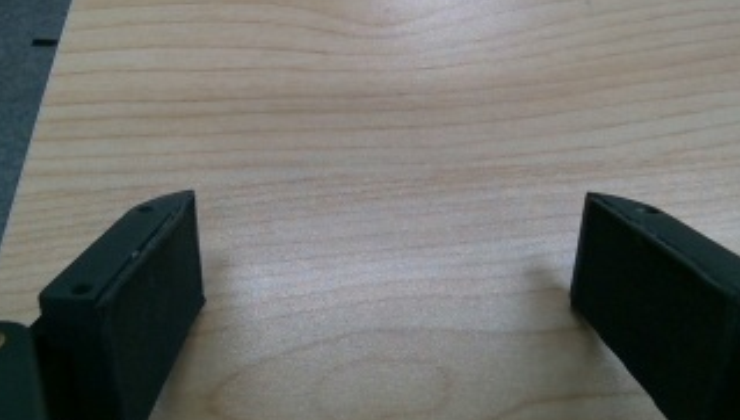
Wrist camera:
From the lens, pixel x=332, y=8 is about 5.5 inches away.
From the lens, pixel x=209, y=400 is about 3.6 inches away.
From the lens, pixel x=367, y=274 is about 4.1 inches away.
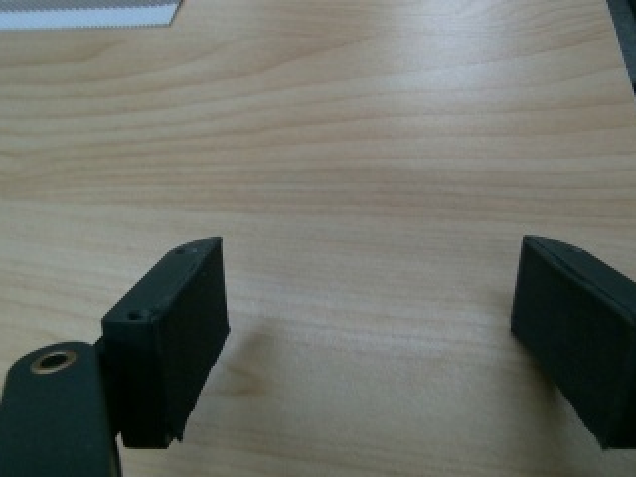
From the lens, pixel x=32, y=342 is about 4.7 inches away.
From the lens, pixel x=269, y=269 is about 4.7 inches away.
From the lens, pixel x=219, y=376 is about 4.2 inches away.
